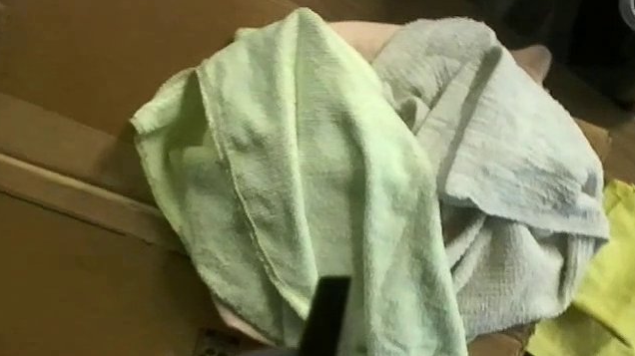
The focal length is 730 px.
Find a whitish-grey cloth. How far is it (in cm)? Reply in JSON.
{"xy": [520, 140], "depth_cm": 49.0}
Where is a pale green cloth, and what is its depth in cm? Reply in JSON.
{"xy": [330, 189], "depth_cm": 48.2}
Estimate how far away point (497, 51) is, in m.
0.496
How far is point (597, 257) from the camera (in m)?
0.832
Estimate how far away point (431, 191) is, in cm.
48.1
